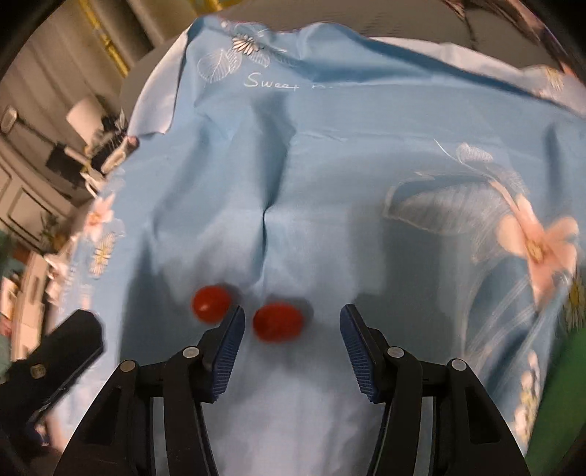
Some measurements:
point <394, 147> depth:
17.6 cm
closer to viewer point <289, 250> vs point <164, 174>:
point <289, 250>
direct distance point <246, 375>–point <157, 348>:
8.4 cm
